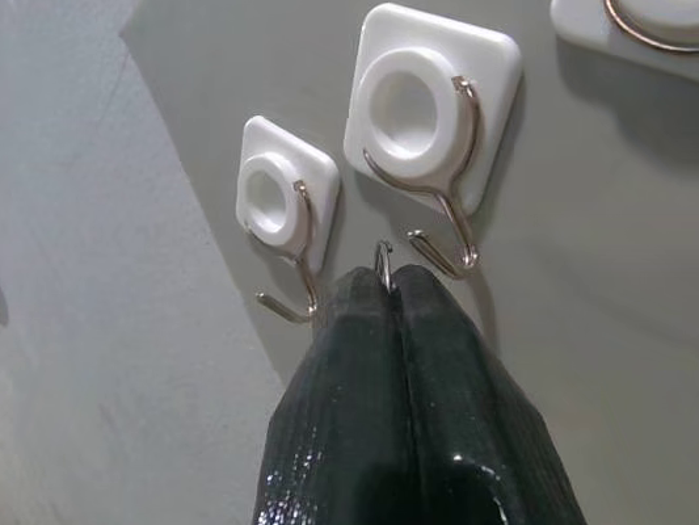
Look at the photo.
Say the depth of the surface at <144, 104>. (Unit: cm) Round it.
I'd say 23 centimeters.
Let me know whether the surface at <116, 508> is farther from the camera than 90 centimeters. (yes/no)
No
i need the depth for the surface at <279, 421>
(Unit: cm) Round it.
Around 6 centimeters.
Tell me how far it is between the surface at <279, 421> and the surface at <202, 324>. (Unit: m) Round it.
It's about 0.20 meters.
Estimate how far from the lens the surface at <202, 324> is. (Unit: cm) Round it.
About 25 centimeters from the camera.
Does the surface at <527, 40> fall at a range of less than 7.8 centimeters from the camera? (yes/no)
No
